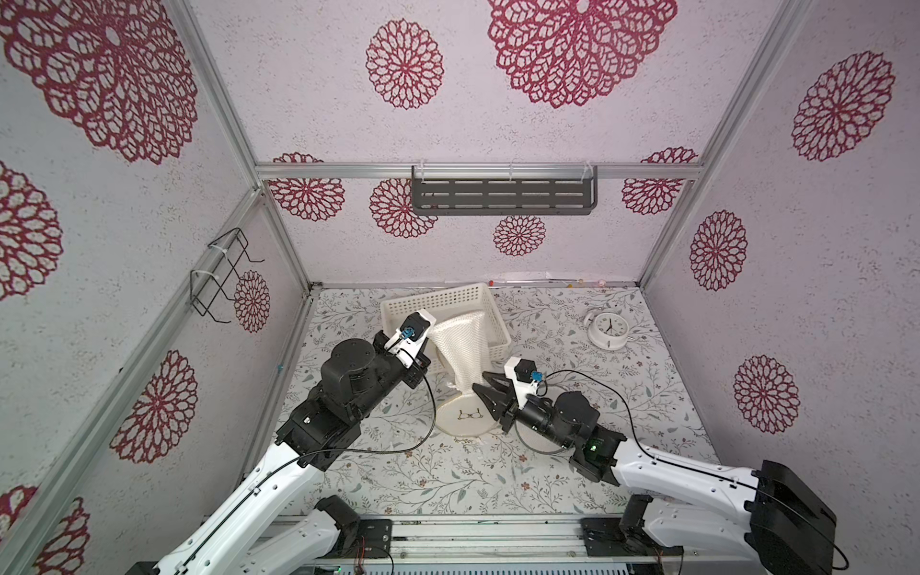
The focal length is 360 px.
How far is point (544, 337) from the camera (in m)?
1.103
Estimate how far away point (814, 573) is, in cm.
41.0
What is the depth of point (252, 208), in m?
0.911
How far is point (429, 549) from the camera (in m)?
0.745
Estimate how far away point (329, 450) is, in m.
0.462
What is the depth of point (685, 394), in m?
0.978
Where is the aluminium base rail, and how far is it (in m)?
(626, 538), 0.662 m
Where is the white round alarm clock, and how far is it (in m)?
(607, 331), 1.058 m
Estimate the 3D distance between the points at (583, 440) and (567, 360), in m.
0.477
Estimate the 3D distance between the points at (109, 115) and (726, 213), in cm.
128.1
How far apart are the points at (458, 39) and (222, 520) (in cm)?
92.9
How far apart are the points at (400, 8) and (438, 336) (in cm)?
66.2
